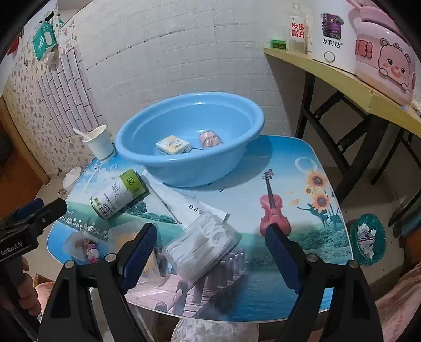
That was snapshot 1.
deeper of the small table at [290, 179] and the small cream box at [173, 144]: The small cream box.
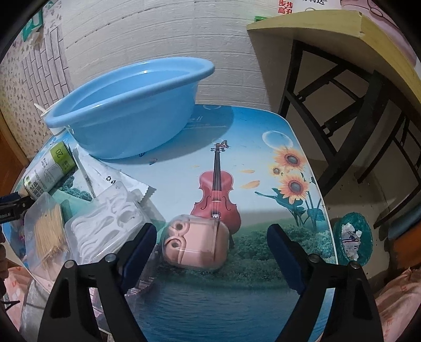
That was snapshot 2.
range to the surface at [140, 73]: 10.0 inches.
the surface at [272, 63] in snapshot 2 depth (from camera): 19.0 inches.
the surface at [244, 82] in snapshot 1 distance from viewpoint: 23.1 inches.
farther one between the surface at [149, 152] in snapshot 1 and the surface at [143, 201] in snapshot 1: The surface at [149, 152] in snapshot 1.
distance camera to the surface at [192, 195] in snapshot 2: 6.2 inches.
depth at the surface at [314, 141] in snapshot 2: 29.8 inches.
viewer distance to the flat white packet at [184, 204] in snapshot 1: 8.8 inches.
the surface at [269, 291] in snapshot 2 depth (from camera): 3.9 inches.
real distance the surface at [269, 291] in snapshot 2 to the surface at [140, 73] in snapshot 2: 15.4 inches.
